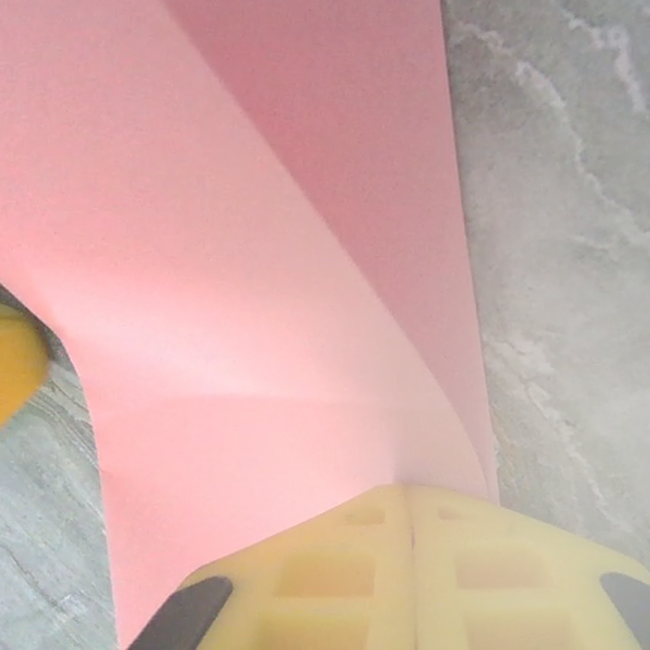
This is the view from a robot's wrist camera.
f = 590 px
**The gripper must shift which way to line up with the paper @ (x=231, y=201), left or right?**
left

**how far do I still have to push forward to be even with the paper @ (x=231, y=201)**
11 millimeters

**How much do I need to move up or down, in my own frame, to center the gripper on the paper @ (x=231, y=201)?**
up: 48 millimeters

